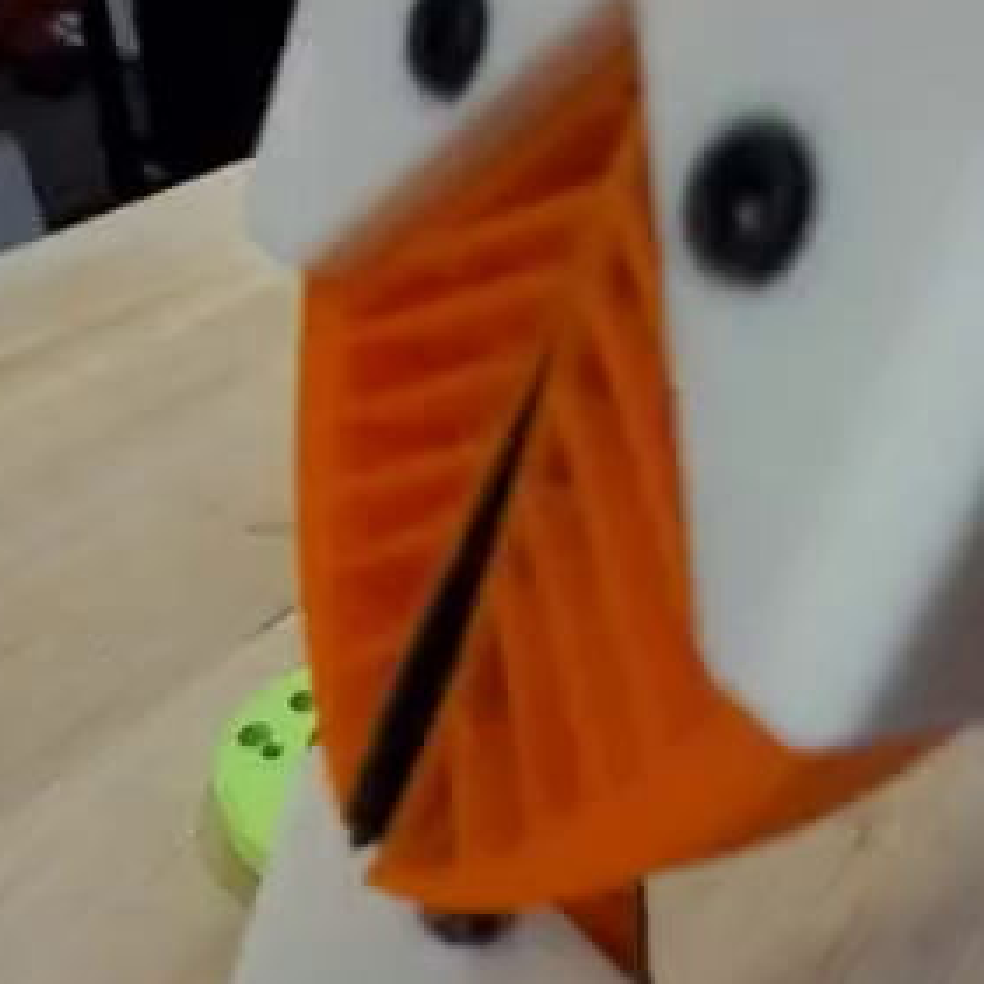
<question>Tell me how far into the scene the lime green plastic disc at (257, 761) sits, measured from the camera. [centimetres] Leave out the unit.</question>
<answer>36.5</answer>
